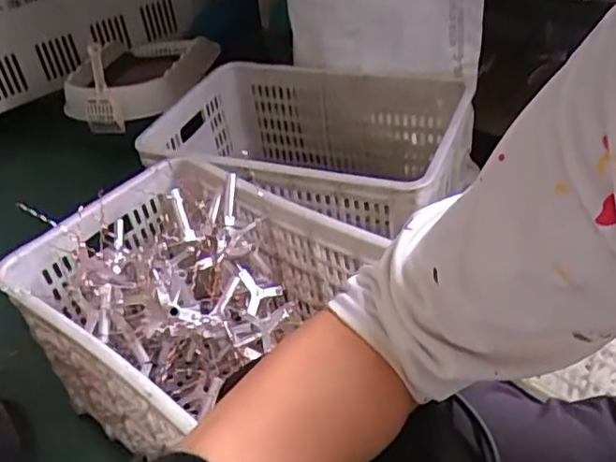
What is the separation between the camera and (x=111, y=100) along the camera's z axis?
1.211 meters

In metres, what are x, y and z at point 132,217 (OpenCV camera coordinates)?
(-0.247, -0.019, 0.885)

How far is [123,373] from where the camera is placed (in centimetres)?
65.7

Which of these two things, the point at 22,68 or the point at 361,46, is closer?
the point at 361,46

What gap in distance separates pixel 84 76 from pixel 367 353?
1.064 metres

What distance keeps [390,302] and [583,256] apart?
0.104m

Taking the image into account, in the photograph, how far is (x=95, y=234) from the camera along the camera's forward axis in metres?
0.831

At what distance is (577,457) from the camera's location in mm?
446

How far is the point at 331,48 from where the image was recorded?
3.394ft

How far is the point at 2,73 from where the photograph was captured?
1.432 metres

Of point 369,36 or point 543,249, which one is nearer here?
point 543,249

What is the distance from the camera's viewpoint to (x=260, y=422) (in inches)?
12.21

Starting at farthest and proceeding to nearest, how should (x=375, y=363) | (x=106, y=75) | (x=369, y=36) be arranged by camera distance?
(x=106, y=75)
(x=369, y=36)
(x=375, y=363)

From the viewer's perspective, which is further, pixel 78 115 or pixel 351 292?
pixel 78 115

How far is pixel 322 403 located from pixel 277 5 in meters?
1.048

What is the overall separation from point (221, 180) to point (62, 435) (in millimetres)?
454

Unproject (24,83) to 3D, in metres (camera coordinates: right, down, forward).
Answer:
(-0.675, -0.351, 1.497)

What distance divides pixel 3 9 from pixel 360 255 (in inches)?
40.99

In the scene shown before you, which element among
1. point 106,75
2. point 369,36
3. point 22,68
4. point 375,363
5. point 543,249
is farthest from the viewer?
point 22,68

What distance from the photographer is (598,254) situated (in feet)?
0.896

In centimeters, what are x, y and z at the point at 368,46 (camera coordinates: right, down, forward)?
(10.1, -30.8, 104.7)

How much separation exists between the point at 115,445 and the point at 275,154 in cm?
55.5

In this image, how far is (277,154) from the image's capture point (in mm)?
1147
